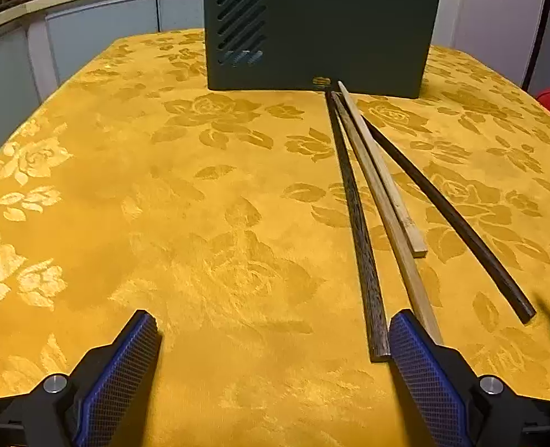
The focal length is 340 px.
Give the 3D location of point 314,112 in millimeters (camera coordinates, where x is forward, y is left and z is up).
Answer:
(264, -32, 90)

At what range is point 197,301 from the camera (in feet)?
0.439

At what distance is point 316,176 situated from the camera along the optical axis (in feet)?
0.650

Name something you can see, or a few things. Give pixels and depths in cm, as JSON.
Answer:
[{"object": "bench", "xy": [216, 203], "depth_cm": 17.8}, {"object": "dark holder", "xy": [321, 31], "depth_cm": 25.8}]

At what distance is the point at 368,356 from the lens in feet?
0.389

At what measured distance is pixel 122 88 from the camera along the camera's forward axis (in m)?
0.301

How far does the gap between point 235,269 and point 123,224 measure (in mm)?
66

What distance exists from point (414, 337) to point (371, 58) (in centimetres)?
26.5

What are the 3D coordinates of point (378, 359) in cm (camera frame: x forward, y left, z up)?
(11.6, -3.9, -5.1)

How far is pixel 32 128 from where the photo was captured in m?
0.246

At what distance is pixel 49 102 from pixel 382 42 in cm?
33.9

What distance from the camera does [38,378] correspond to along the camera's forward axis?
3.92 inches

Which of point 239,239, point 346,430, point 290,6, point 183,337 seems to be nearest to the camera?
point 346,430

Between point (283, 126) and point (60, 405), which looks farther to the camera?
point (283, 126)

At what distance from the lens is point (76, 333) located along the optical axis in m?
0.117

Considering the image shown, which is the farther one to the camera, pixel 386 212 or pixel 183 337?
pixel 386 212

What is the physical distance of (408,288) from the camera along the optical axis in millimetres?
140

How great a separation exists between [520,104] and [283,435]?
483mm
